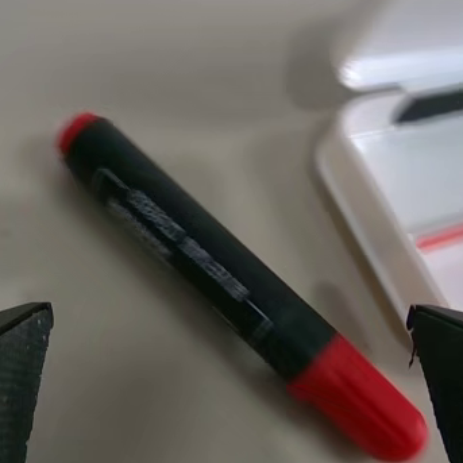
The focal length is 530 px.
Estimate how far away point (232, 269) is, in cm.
13.8
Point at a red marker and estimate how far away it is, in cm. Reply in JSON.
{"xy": [232, 298], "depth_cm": 13.6}
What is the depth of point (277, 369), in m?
0.14
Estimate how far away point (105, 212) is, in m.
0.16
